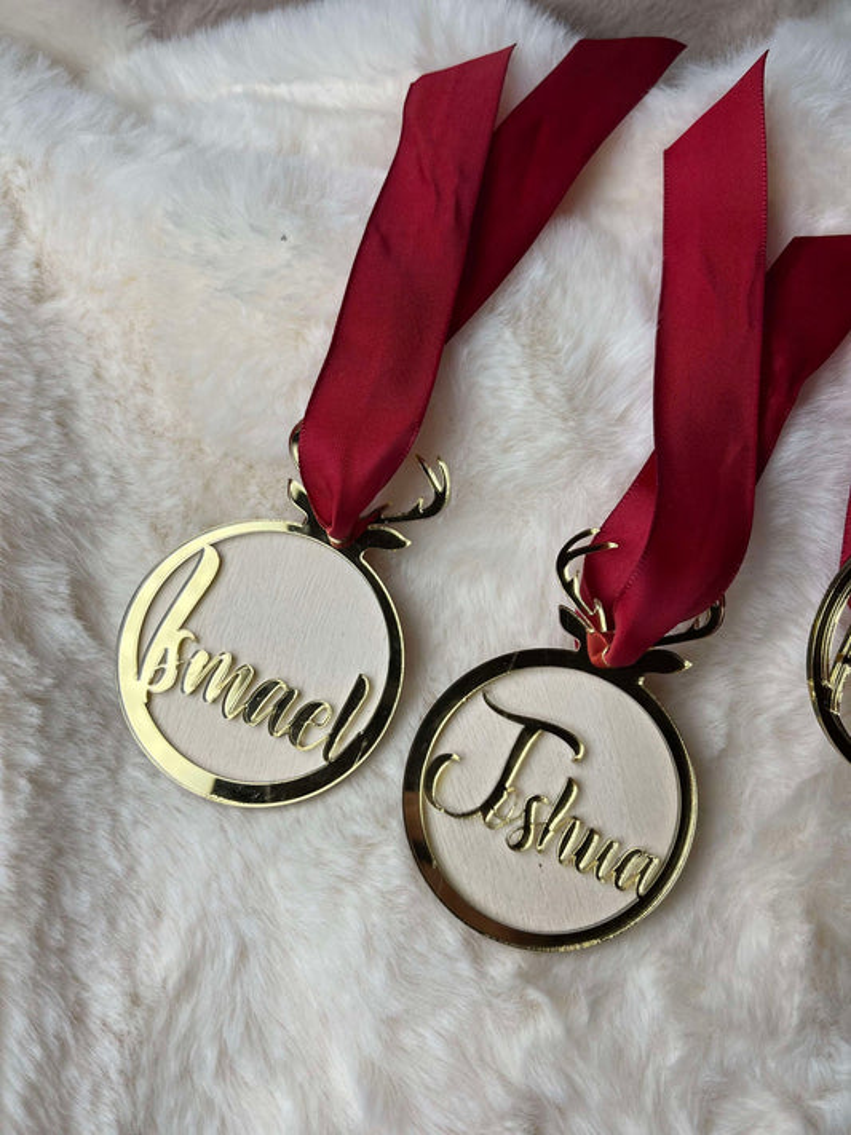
**Question:** Tell me how far into the scene the personalized name ornament located at (304, 588) sits, measured from the camera. Answer in m. Just the number.
**Answer:** 0.399

**Question:** Quick one: depth of the red satin ribbon located at (447, 249), in m? Just the number.
**Answer:** 0.403

**Question:** Compute the depth of the cursive name lettering located at (241, 679) in camera coordinates. Answer in m. Just the number.
**Answer:** 0.391

**Question:** The antler shape located at (575, 580) is how far from the red satin ribbon located at (447, 249), in m? Just the number.
**Answer:** 0.087

**Question:** What is the direct line distance between the gold acrylic ring located at (419, 827) and the spot at pixel (237, 901), in m? Just the number.
**Answer:** 0.045

**Question:** How far do you reckon the cursive name lettering located at (241, 679) is from the personalized name ornament located at (304, 588), in m? Just the number.
**Answer:** 0.027

**Question:** Of the spot at pixel (154, 23) and the spot at pixel (540, 808), which has the smaller depth?
**Answer:** spot at pixel (540, 808)

